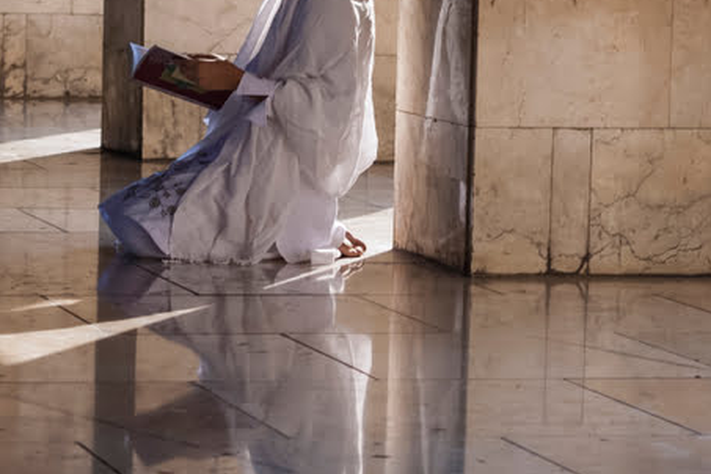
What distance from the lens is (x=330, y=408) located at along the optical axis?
20.9 ft

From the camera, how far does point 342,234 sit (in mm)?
9635

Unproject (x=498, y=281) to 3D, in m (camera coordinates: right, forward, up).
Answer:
(0.58, 9.09, -0.18)

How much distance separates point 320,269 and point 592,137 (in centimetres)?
126

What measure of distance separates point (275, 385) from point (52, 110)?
33.8 ft

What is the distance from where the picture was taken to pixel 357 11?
30.7 ft

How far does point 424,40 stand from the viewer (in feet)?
31.5

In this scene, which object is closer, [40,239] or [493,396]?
[493,396]

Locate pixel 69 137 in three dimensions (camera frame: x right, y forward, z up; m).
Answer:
(-1.90, 14.63, 0.66)

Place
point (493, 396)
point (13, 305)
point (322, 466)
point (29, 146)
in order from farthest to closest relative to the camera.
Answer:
point (29, 146) > point (13, 305) > point (493, 396) > point (322, 466)

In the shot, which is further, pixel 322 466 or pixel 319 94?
pixel 319 94

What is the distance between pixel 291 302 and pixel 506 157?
4.45ft

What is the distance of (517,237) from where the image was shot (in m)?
9.26

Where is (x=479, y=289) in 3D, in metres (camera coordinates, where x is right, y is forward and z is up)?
(0.49, 8.83, -0.21)

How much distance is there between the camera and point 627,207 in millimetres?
9366

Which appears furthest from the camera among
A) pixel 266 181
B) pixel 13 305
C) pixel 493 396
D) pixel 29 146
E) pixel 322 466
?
pixel 29 146

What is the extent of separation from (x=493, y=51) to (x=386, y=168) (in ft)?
14.9

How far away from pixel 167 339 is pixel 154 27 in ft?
20.4

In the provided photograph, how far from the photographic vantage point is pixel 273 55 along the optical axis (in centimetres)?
962

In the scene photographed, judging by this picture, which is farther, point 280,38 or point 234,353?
point 280,38

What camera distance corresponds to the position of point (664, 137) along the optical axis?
30.7 ft

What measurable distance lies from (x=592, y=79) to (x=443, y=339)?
6.68 feet

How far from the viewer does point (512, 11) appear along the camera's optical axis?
912 centimetres
